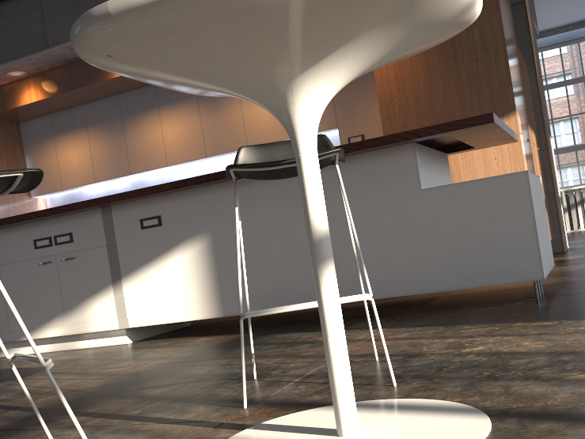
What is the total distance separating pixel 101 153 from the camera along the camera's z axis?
25.7ft

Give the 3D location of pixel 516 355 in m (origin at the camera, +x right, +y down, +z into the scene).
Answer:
(0.71, 0.43, 2.22)

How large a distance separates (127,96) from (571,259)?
4810mm

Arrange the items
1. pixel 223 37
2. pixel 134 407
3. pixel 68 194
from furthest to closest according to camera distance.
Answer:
pixel 68 194 → pixel 134 407 → pixel 223 37

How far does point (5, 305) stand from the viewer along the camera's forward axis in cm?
491

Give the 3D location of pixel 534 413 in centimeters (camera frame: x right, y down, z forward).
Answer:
(53, 43, 154)

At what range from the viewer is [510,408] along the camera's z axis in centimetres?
160

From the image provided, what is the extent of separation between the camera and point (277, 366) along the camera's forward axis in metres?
2.71

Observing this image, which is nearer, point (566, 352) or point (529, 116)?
point (566, 352)

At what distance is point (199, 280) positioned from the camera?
14.0 ft

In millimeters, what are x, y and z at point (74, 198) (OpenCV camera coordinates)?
(-2591, -243, 8281)

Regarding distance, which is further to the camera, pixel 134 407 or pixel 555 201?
pixel 555 201

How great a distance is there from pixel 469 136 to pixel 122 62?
107 inches

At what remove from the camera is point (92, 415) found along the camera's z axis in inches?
89.3

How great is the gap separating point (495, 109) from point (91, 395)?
4075 mm

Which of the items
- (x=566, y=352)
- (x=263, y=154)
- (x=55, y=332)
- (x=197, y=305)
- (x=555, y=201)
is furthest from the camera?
(x=555, y=201)

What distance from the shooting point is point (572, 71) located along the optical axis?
551 inches

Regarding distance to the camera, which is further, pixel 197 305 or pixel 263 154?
pixel 197 305

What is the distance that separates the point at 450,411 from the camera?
163 cm

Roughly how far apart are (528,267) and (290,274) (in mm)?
1299

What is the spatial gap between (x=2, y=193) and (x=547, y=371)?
154 centimetres

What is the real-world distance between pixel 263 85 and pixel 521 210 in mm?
2367

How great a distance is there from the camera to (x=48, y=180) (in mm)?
8125
